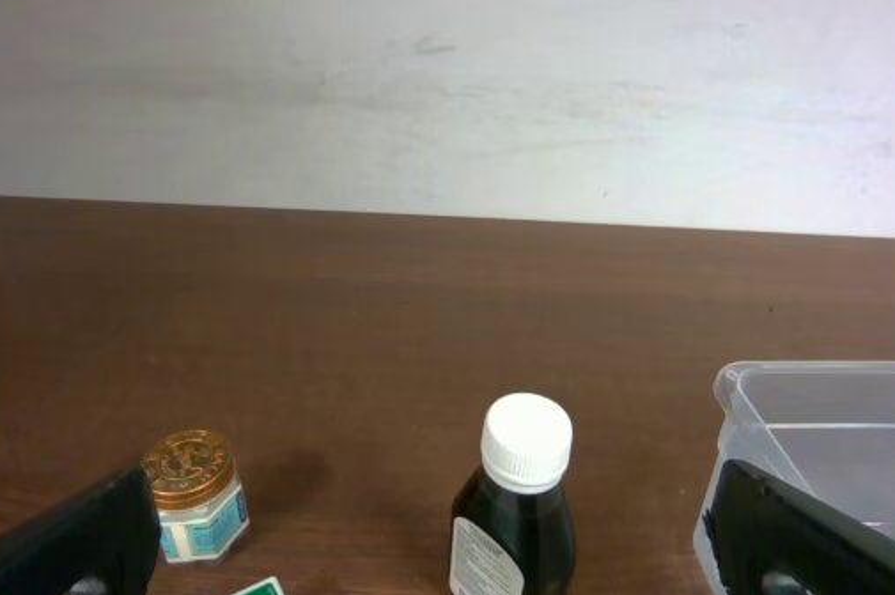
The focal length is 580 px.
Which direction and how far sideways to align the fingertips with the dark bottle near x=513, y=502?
Best guess: 2.5 centimetres right.
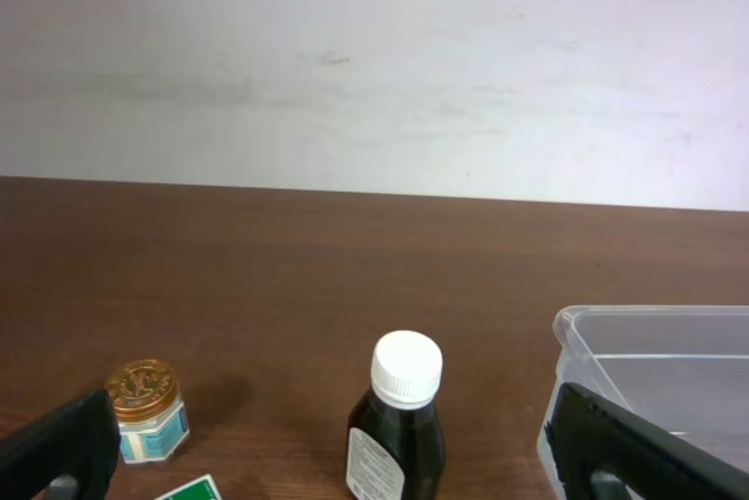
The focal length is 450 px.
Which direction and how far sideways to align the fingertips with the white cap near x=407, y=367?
Best guess: 2.9 centimetres right.
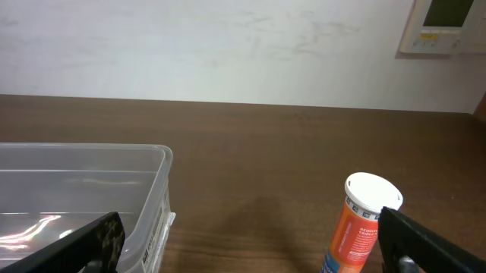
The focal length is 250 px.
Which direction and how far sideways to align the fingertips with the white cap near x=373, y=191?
Best guess: 8.6 centimetres right.
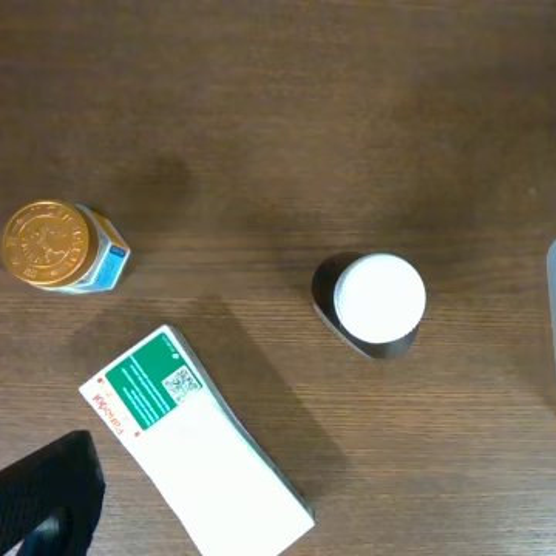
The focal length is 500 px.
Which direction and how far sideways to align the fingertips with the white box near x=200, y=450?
Best guess: 6.9 centimetres left.
